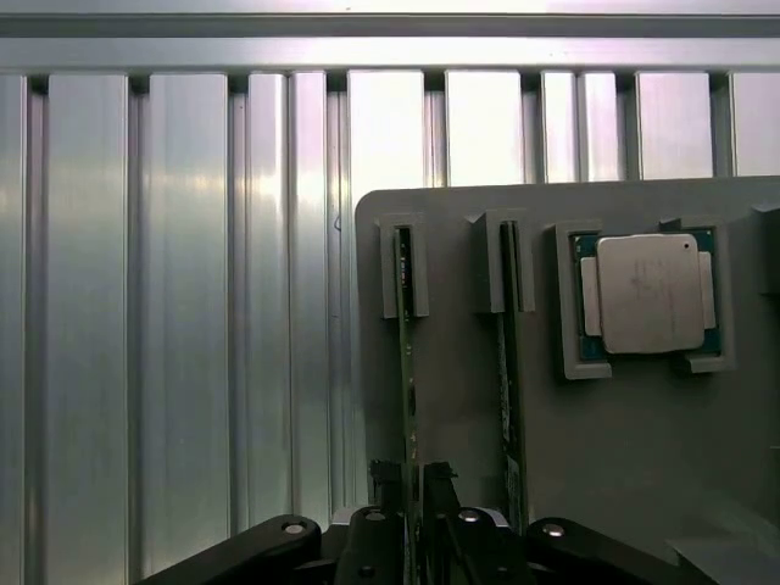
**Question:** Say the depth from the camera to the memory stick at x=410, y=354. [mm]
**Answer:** 176 millimetres.

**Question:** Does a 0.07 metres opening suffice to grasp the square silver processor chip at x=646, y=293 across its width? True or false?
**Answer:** True.

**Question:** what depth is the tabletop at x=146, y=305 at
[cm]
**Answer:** 18.7 centimetres.

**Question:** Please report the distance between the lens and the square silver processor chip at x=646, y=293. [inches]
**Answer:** 6.8 inches.

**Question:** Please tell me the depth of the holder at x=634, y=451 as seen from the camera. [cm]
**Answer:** 18.3 centimetres.

